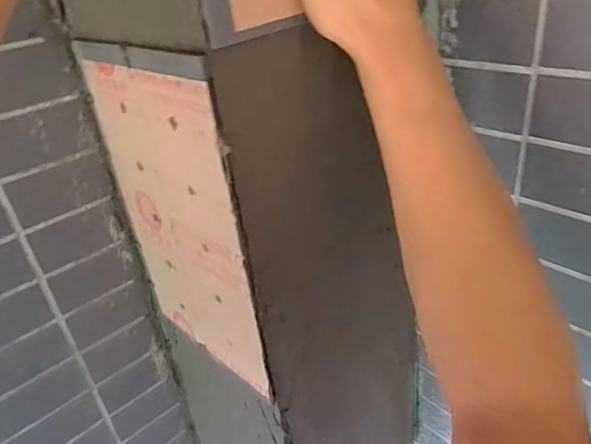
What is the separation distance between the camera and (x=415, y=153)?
11.49 inches

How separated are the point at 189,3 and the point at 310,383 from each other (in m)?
0.338

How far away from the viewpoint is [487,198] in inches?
11.31

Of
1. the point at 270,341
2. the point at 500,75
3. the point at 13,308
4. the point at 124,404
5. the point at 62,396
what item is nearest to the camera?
the point at 500,75

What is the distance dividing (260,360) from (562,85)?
0.974 ft

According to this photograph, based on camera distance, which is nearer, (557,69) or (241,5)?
(241,5)

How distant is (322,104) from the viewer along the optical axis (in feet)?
1.124

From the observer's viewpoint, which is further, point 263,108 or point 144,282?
point 144,282

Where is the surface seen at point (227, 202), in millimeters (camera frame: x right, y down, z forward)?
(-45, -13, 318)

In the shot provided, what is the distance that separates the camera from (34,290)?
45.0cm

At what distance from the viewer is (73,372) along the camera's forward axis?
0.502 m

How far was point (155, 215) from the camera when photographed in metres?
0.427

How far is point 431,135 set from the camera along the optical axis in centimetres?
28.4

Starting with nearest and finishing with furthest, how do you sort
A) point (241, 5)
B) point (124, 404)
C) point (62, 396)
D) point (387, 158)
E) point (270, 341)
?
1. point (241, 5)
2. point (387, 158)
3. point (270, 341)
4. point (62, 396)
5. point (124, 404)

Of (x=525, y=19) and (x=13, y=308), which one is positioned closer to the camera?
(x=525, y=19)

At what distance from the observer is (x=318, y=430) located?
491 mm

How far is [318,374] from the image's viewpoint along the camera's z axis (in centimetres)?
46.0

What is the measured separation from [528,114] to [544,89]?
0.85 inches

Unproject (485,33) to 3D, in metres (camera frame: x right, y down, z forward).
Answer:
(0.138, -0.136, 0.350)

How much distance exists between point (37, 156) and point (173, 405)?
0.357 metres

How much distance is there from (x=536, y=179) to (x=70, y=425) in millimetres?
515

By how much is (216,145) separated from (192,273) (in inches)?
6.15

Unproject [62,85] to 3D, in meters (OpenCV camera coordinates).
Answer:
(-0.199, -0.117, 0.414)
